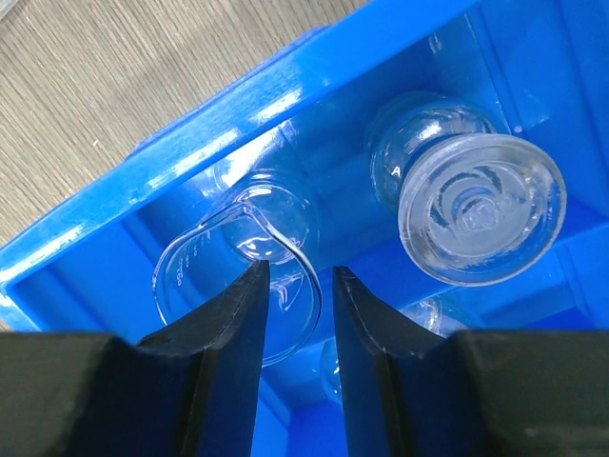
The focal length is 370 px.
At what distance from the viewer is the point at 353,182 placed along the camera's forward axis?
18.0cm

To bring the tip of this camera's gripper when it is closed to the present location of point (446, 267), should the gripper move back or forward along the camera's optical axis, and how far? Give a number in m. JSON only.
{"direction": "back", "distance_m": 0.056}

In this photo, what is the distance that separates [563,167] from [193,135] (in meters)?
0.123

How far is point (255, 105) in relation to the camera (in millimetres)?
90

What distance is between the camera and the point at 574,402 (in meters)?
0.030

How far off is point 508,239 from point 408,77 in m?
0.096

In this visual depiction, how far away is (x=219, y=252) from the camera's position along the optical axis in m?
0.198

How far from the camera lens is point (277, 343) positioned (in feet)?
0.502

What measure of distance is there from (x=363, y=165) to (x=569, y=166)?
8.1cm

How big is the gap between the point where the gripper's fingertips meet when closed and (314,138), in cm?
6.4

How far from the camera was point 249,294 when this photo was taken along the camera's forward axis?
4.22 inches

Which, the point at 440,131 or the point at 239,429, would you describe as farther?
the point at 440,131

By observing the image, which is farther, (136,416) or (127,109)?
(127,109)

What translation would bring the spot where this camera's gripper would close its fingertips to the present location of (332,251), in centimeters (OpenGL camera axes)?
(1.7, 0.6, -4.6)

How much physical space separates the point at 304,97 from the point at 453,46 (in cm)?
9.5

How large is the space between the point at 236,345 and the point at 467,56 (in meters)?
0.141

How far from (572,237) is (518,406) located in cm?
11.5

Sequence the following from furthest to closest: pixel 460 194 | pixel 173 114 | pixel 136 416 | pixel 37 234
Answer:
pixel 173 114, pixel 37 234, pixel 460 194, pixel 136 416

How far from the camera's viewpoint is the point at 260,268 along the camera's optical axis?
136 mm

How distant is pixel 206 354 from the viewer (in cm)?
6.1

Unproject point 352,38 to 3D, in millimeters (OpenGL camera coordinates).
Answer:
(10, 42, -82)

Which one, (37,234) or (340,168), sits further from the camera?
(340,168)

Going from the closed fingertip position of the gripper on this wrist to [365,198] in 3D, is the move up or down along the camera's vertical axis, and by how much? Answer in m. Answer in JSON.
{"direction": "up", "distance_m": 0.032}

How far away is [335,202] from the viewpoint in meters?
0.184

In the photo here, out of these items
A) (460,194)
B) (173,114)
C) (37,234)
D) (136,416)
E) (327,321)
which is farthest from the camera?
(173,114)

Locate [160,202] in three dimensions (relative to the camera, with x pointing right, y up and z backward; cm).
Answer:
(-7.4, 1.3, -18.9)

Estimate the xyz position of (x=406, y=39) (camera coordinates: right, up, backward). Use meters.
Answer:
(0.022, 0.041, -0.081)
